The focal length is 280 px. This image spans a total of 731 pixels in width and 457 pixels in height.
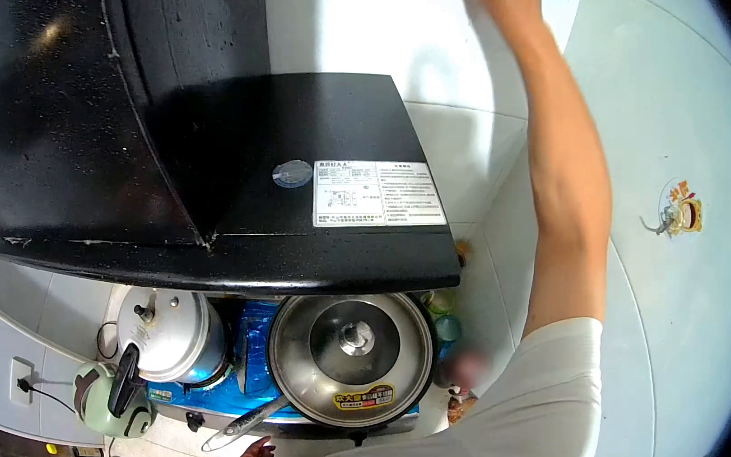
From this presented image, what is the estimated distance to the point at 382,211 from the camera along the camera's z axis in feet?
0.597

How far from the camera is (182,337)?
387 mm

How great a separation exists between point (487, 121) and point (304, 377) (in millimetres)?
570

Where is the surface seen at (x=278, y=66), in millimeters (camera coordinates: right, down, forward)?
(-104, -202, 291)

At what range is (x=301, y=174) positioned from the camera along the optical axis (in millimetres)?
194

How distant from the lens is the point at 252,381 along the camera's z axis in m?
0.546

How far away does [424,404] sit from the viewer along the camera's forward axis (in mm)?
652

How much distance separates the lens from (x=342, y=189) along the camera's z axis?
0.190m

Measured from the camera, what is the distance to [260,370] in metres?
0.566

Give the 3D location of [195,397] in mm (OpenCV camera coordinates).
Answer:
(-406, 416, 488)

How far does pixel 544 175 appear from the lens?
22.8 centimetres

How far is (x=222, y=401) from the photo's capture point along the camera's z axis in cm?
50.5

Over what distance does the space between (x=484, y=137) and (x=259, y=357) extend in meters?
0.675

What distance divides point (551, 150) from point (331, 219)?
21.3 cm

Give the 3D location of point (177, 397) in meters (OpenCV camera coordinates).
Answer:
(-0.456, 0.425, 0.475)
